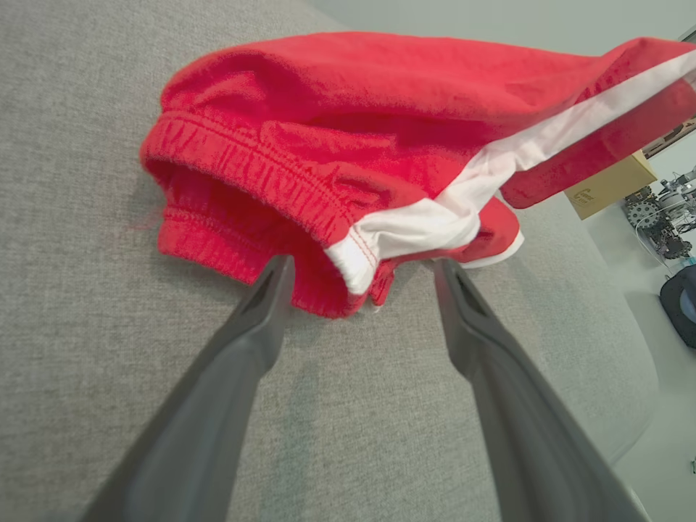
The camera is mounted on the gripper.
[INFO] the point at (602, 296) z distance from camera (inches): 15.3
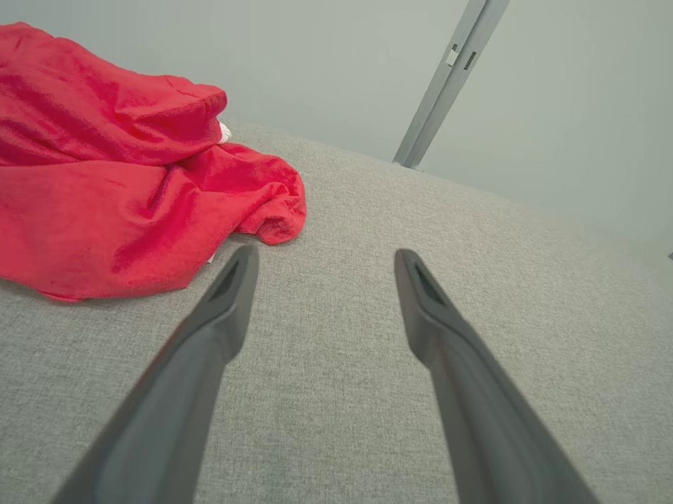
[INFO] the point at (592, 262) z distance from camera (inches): 16.1
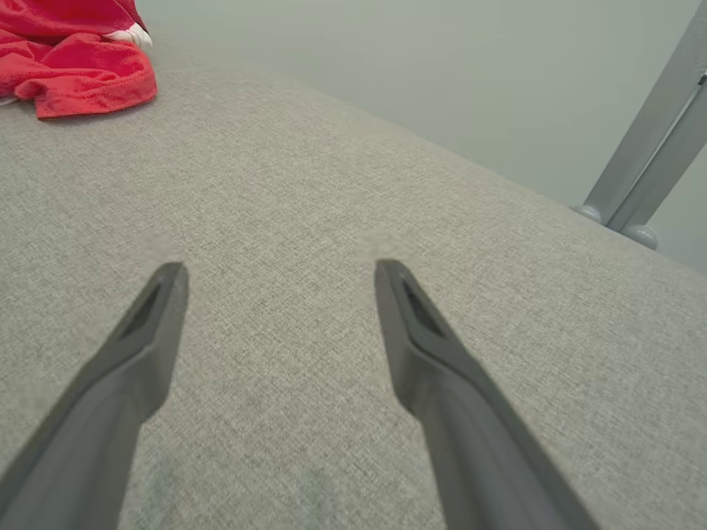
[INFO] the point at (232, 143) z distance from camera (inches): 10.7
